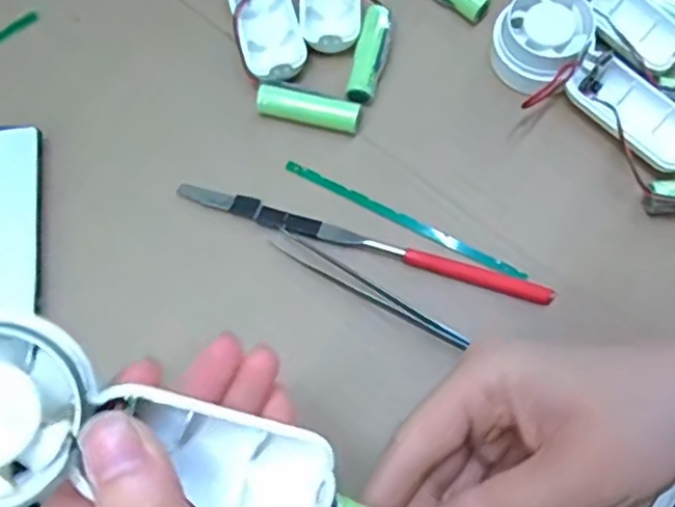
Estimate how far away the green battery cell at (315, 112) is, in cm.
32.9
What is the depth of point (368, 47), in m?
0.330
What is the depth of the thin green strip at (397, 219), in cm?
31.4
